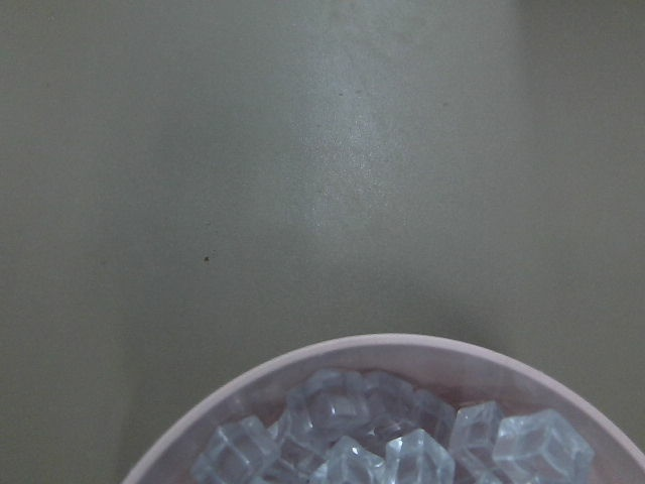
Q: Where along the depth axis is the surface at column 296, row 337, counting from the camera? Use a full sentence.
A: From where the picture was taken, the surface at column 296, row 337 is about 24.9 cm away.
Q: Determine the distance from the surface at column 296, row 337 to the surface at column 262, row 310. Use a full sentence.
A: The straight-line distance between the surface at column 296, row 337 and the surface at column 262, row 310 is 2.4 cm.
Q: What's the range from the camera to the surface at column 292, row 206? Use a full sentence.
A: The surface at column 292, row 206 is at a depth of 27.0 cm.
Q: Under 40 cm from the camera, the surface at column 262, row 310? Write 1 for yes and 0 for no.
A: 1
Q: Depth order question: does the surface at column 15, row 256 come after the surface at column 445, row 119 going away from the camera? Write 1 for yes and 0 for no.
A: 0
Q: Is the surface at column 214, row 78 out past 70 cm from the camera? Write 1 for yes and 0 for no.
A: 0
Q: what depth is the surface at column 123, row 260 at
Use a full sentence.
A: The surface at column 123, row 260 appears at a camera distance of 25.5 cm.
